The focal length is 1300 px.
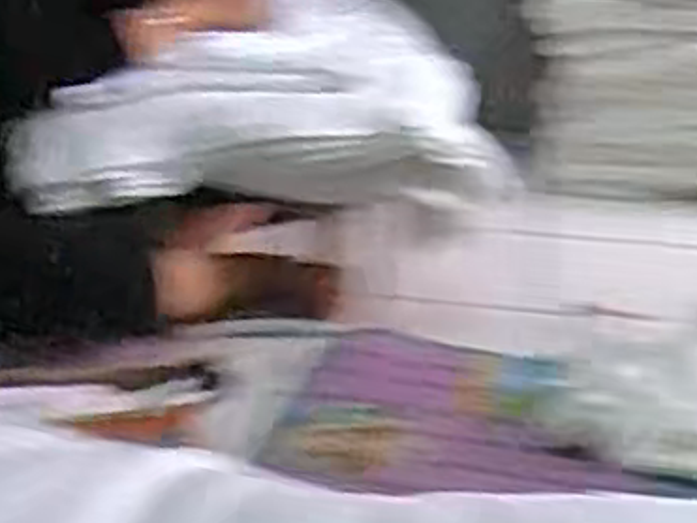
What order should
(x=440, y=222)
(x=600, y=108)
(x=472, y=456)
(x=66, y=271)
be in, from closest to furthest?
(x=472, y=456)
(x=66, y=271)
(x=440, y=222)
(x=600, y=108)

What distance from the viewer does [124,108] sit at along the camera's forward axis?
151.6 cm

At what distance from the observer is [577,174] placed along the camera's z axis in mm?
2262

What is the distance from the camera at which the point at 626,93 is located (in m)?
2.197

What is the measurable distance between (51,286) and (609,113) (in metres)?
1.117

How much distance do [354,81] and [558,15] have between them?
24.71 inches

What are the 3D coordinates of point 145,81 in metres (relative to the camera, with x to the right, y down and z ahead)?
(-0.243, -0.214, 1.557)

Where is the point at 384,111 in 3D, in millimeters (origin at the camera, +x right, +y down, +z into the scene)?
(45, -187, 1630)

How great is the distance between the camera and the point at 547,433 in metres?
1.376

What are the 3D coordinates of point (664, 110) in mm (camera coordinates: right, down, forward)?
(532, -255, 2200)

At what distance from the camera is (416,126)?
1587 mm

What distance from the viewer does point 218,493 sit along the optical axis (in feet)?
1.723

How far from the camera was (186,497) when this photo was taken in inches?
20.59

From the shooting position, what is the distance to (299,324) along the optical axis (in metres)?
1.591

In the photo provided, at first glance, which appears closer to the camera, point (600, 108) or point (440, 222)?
point (440, 222)

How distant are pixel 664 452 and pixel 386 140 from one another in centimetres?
51.4

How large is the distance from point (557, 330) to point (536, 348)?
36mm

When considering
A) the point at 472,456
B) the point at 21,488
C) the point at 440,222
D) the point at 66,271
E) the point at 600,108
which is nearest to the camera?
the point at 21,488

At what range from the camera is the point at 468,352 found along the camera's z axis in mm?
1658

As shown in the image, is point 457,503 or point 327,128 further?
point 327,128

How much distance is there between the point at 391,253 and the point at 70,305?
1.297ft

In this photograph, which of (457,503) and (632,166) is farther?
(632,166)

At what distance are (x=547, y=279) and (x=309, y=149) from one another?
35.9 centimetres
